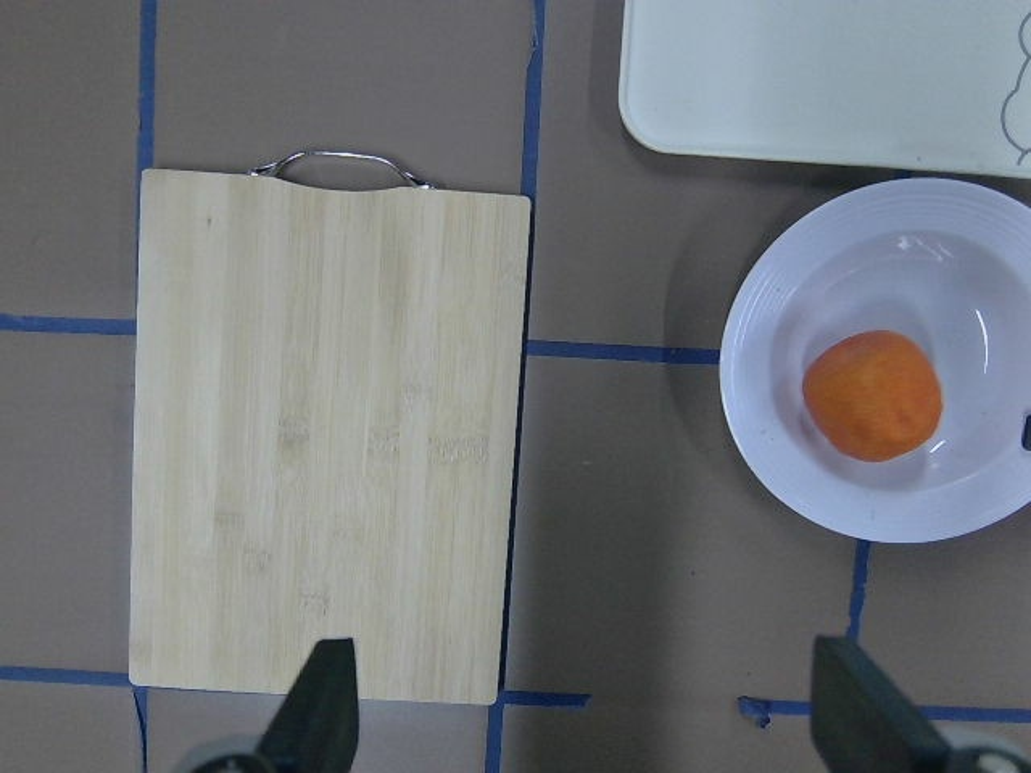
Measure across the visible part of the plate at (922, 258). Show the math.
Real size ≈ 22.0 cm
Edges: (875, 186), (875, 540)
Apparent size = 540 − 186 = 354 px
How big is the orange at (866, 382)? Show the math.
Real size ≈ 7.7 cm
Edges: (845, 339), (902, 453)
Apparent size = √((902 − 845)² + (453 − 339)²) = 127 px
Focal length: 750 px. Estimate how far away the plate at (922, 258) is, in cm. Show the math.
Distance = focal length × real size ÷ apparent size = 750 × 22.0 ÷ 354 = 46.6 cm
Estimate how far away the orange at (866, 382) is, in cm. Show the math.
Distance = focal length × real size ÷ apparent size = 750 × 7.7 ÷ 127 = 45.5 cm
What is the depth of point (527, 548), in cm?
49.5
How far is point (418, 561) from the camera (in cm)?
48.0
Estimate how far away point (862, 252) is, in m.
0.46
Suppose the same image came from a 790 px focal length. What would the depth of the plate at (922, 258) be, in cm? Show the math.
Distance = focal length × real size ÷ apparent size = 790 × 22.0 ÷ 354 = 49.1 cm
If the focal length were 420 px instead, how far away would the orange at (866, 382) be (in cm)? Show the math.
Distance = focal length × real size ÷ apparent size = 420 × 7.7 ÷ 127 = 25.5 cm
